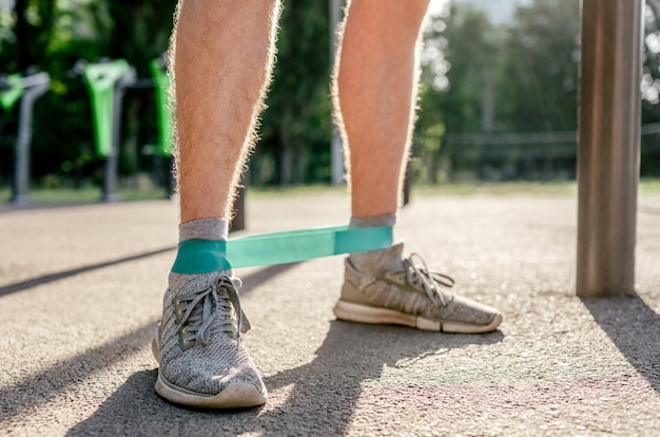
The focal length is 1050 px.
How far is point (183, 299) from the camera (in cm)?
155.8
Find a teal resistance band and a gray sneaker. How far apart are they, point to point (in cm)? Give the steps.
Teal resistance band: pixel (277, 247), depth ≈ 169.8 cm
Gray sneaker: pixel (410, 298), depth ≈ 181.7 cm
Gap in the image plane ≈ 24.2 cm
Depth gap = 181.7 - 169.8 = 11.9 cm
Distance = √(gap in the image plane² + depth gap²) = √(24.2² + 11.9²) = 27.0 cm
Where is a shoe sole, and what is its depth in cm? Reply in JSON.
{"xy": [407, 319], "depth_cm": 183.1}
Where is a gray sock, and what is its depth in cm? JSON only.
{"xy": [200, 233], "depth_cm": 157.3}
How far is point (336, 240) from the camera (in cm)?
176.6
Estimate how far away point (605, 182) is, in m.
2.00
